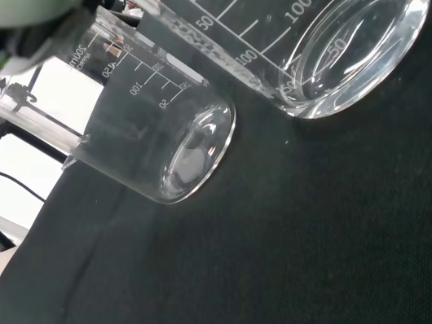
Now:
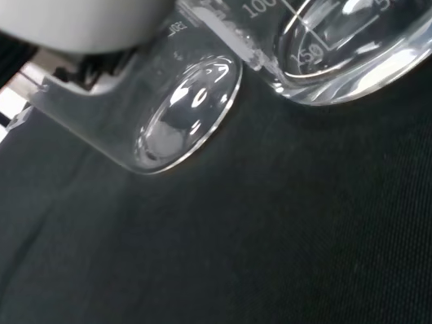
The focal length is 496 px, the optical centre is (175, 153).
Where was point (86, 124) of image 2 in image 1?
[120, 170]
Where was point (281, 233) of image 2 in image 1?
[252, 245]
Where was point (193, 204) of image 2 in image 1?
[199, 228]
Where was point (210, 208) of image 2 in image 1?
[210, 230]
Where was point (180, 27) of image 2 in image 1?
[186, 85]
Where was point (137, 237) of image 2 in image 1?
[162, 255]
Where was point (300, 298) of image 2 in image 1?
[259, 289]
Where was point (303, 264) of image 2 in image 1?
[263, 266]
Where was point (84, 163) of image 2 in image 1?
[124, 197]
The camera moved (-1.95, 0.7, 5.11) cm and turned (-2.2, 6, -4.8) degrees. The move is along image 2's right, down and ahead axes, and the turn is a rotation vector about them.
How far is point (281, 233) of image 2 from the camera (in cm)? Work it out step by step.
Same point in image 1: (252, 245)
Lens distortion: small
Corrected for the turn = (252, 245) rotated by (2.2, -6, 4.8) degrees = (192, 228)
Parallax in x = 192 - 281 = -89 px
Pixels from centre = 192 - 175 = 17 px
Depth = (focal length * move right - pixels from centre * move ahead) / parallax = (496 * (-1.95) - 17 * 5.11) / (-89) = (-967.2 - 86.87) / (-89) = -1054.07 / (-89) = 11.8 cm
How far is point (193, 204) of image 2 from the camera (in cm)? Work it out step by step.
Same point in image 1: (199, 228)
Lens distortion: small
Corrected for the turn = (199, 228) rotated by (2.2, -6, 4.8) degrees = (142, 208)
Parallax in x = 142 - 193 = -51 px
Pixels from centre = 142 - 175 = -33 px
Depth = (focal length * move right - pixels from centre * move ahead) / parallax = (496 * (-1.95) - (-33) * 5.11) / (-51) = (-967.2 - (-168.63)) / (-51) = -798.57 / (-51) = 15.7 cm
